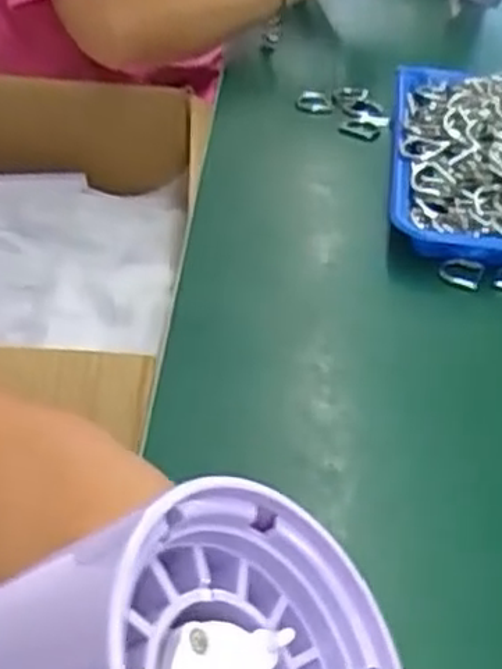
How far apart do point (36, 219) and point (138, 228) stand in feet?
0.319

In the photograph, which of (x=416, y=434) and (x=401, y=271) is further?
(x=401, y=271)

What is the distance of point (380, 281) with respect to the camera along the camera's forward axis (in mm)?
627

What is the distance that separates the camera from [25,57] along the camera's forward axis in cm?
107.0

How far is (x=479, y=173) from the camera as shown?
27.06 inches

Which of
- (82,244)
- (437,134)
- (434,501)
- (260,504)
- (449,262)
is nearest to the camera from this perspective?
(260,504)

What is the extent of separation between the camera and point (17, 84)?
3.059 feet

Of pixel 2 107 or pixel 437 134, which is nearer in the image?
pixel 437 134

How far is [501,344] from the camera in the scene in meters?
0.579

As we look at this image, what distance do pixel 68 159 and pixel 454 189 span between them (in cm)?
45.6

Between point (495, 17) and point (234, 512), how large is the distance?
128.3 centimetres

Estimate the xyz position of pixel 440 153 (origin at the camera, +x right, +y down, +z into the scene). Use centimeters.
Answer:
(15.2, -14.1, 71.8)

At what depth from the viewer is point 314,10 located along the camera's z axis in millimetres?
1121

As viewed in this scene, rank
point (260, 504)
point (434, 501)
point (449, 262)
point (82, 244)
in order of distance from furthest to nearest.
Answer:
point (82, 244)
point (449, 262)
point (434, 501)
point (260, 504)

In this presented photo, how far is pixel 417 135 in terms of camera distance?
750 millimetres

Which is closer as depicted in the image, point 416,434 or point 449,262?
point 416,434

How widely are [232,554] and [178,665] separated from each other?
2.4 cm

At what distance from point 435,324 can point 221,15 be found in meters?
0.490

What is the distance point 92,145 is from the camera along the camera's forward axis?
96.2cm

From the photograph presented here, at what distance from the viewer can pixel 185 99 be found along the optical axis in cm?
91.4

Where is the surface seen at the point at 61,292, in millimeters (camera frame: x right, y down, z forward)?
(-161, -32, 787)

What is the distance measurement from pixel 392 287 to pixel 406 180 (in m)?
0.117

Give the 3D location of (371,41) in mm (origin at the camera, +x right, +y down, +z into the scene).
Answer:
(167, -387, 1246)
